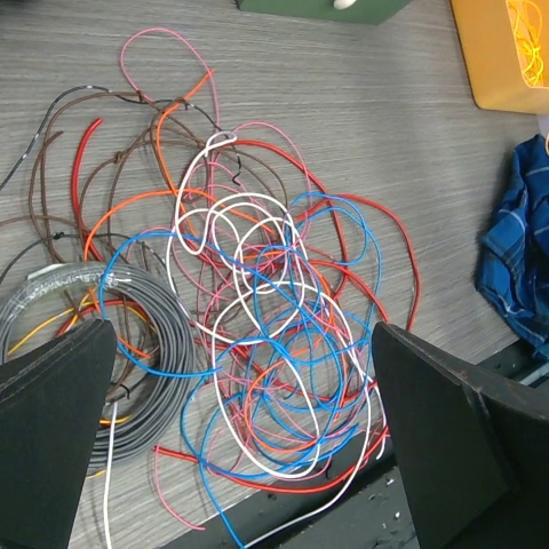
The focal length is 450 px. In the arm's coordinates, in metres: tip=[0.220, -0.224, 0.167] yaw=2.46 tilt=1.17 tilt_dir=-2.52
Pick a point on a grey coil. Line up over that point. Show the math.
Grey coil: pixel (135, 435)
Spot straight below the gripper: (123, 350)
Gap right in the picture ≈ 0.012 m
Gap up in the picture ≈ -0.048 m
Picture right, in the arm's axes = (cos(yaw), sin(yaw)) = (cos(2.46), sin(2.46)) = (-0.777, 0.630)
Picture up, in the arm's axes = (-sin(yaw), cos(yaw)) = (-0.630, -0.777)
Move = gap right * picture right + gap up * picture up = 0.012 * (-0.777, 0.630) + (-0.048) * (-0.630, -0.777) = (0.021, 0.045) m
Target = tip + move = (0.220, -0.224) + (0.021, 0.045) = (0.241, -0.179) m
Length of the move = sqrt(0.021^2 + 0.045^2) = 0.050 m
Lined up before the move (within 0.02 m)? 0.050 >= 0.02, so no
